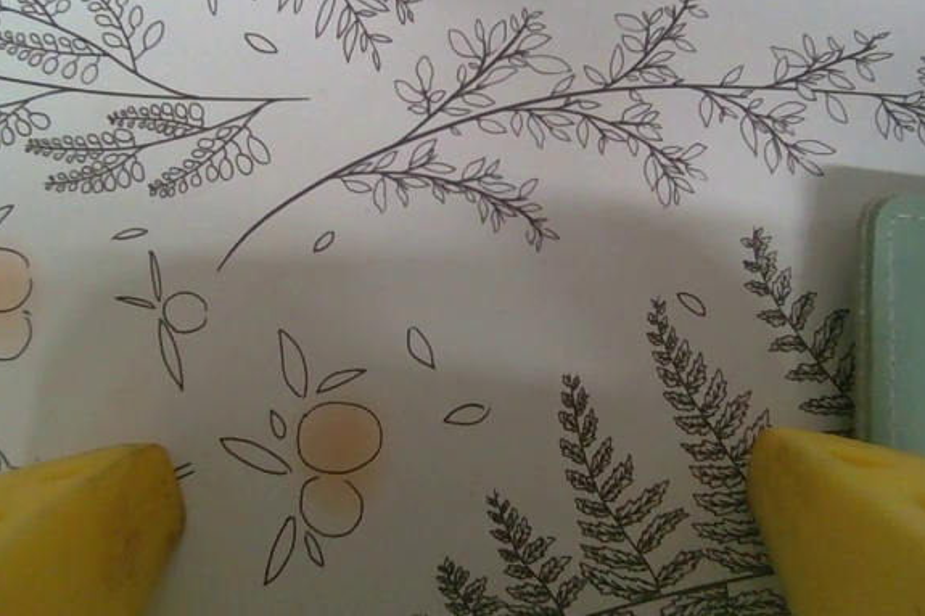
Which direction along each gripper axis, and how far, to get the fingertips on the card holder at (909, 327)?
right by 0.065 m, then up by 0.020 m, then forward by 0.006 m
